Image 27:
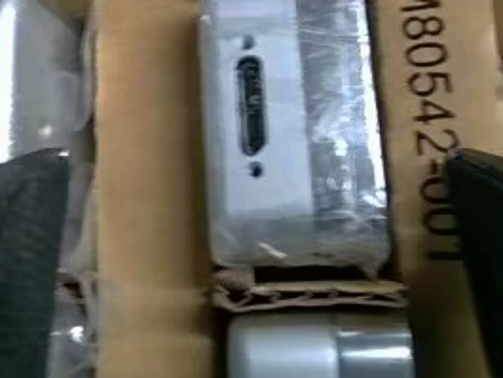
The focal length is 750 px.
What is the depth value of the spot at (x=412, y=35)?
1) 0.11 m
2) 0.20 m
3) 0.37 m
1
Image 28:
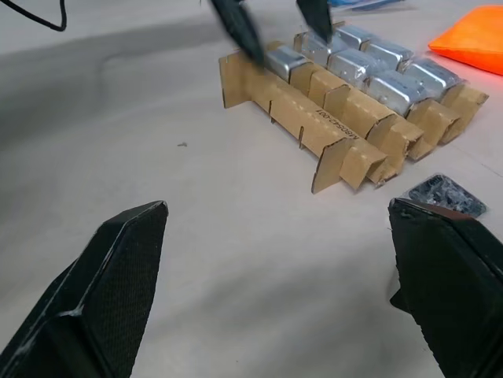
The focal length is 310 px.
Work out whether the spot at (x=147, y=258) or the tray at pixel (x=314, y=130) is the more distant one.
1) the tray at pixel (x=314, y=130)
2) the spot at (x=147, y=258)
1
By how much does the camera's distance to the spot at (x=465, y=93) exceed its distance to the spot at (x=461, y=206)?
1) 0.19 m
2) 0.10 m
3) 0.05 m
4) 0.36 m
3
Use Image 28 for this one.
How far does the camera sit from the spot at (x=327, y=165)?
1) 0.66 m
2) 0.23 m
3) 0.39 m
2
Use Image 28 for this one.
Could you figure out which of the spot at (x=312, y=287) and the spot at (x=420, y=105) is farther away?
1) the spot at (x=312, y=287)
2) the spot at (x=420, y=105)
2
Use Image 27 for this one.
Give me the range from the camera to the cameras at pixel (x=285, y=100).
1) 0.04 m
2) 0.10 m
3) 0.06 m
2
